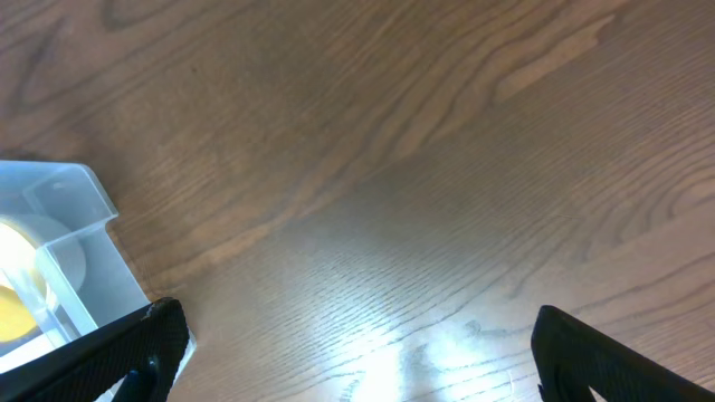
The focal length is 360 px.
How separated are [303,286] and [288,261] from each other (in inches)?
1.18

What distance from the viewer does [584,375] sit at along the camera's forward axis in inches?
2.95

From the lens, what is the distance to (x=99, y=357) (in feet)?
0.22

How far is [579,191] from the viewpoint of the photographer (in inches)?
13.46

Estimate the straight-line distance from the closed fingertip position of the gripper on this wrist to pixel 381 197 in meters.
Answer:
0.27

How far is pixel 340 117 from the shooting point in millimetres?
346

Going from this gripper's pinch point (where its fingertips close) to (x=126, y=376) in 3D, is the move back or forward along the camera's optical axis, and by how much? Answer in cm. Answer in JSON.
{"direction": "back", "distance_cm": 1.7}

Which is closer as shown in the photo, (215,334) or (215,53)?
(215,53)

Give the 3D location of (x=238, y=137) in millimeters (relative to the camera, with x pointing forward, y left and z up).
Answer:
(355, 114, 60)

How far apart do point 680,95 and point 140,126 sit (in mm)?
509

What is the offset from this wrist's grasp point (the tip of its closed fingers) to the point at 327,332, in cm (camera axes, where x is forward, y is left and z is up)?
(28.9, 2.8, -10.6)

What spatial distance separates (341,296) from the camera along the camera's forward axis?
1.232ft

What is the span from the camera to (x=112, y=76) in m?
0.35

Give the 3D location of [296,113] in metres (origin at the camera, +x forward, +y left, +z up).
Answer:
(0.348, 0.055, 0.083)

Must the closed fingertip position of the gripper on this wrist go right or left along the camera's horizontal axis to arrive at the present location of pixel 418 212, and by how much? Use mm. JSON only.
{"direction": "right", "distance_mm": 63}

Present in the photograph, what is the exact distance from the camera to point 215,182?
36.4cm

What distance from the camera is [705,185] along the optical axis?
33.4cm

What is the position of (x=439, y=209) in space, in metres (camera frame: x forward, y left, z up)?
(0.354, -0.083, -0.010)

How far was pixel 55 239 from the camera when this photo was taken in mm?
319

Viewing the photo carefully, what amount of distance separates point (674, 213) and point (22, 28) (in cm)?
65.2

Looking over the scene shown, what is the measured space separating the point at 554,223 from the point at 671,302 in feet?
0.47

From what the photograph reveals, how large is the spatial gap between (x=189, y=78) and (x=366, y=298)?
0.920 feet

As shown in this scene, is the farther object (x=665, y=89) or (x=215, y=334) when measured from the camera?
(x=215, y=334)

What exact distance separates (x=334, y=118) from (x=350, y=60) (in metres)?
0.06

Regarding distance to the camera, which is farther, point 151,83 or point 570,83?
point 151,83
